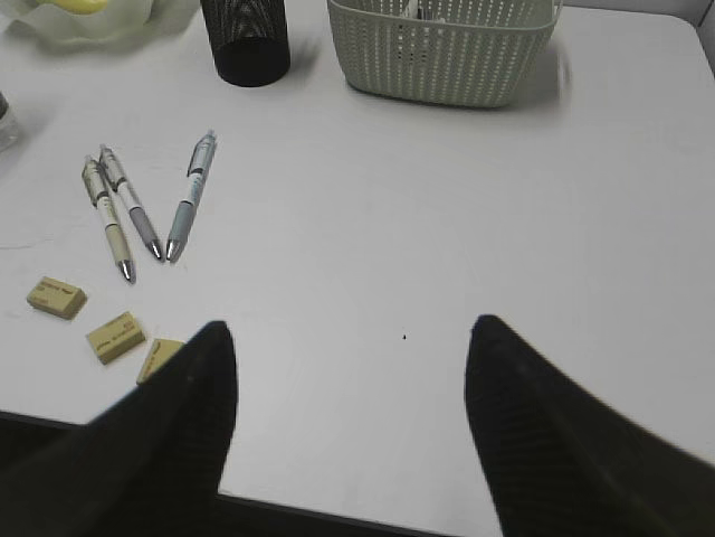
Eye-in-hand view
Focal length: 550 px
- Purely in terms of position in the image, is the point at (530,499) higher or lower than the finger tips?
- lower
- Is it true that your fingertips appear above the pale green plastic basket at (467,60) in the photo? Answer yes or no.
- no
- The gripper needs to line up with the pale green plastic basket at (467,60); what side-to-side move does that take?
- right by 10.0 cm
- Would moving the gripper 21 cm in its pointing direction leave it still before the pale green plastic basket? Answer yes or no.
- yes
